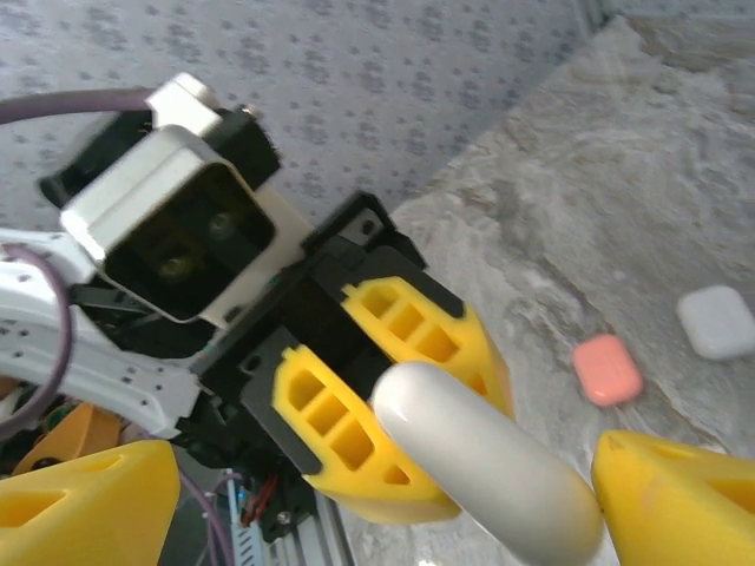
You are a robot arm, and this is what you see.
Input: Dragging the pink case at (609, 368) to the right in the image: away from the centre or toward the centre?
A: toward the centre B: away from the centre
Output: B: away from the centre
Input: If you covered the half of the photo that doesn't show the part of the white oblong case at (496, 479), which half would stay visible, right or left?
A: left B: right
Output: B: right
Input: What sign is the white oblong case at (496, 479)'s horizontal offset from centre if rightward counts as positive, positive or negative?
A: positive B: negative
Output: A: positive
